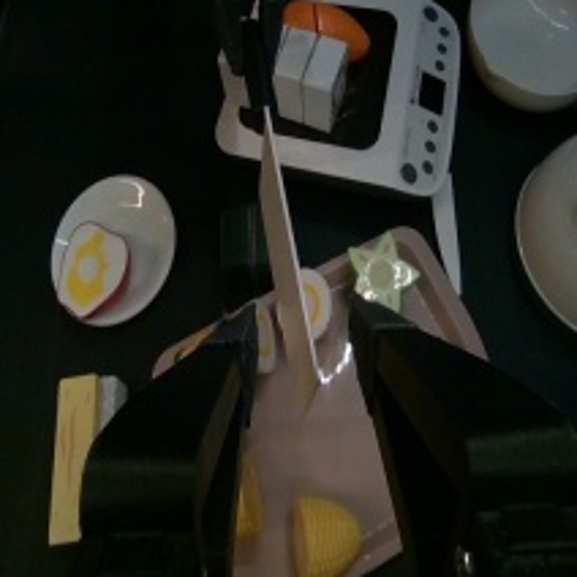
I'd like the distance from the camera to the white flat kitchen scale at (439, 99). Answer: 32.2 cm
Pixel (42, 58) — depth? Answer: 40.2 cm
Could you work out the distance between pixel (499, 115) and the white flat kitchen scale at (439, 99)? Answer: 6.5 cm
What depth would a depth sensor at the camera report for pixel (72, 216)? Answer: 33.3 cm
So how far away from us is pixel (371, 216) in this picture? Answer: 32.9 cm
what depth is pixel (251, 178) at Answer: 34.6 cm
